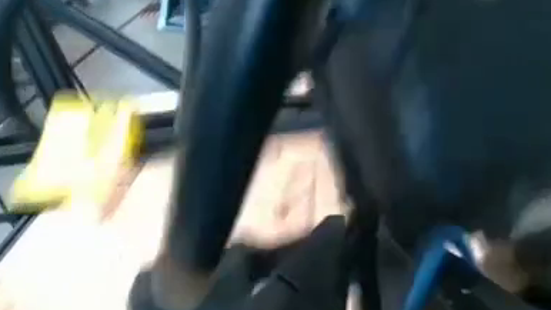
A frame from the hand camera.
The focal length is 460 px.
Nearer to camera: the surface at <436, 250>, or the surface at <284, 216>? the surface at <436, 250>
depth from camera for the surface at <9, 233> 0.516 m
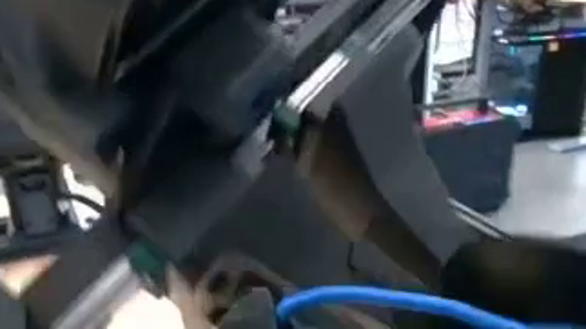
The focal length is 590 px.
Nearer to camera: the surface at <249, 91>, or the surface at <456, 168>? the surface at <249, 91>
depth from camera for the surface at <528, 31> 3.203 m
